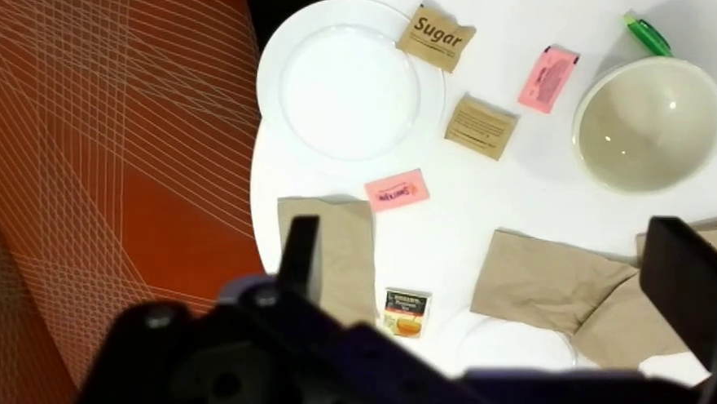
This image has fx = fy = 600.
Point to any brown napkins.
(552,278)
what depth is the green pen at
A rough figure will do.
About 21 inches
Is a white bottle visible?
No
Find a white bowl and give the pixel.
(649,128)
distance from camera to pixel (100,269)? A rough figure will do.
About 40 inches
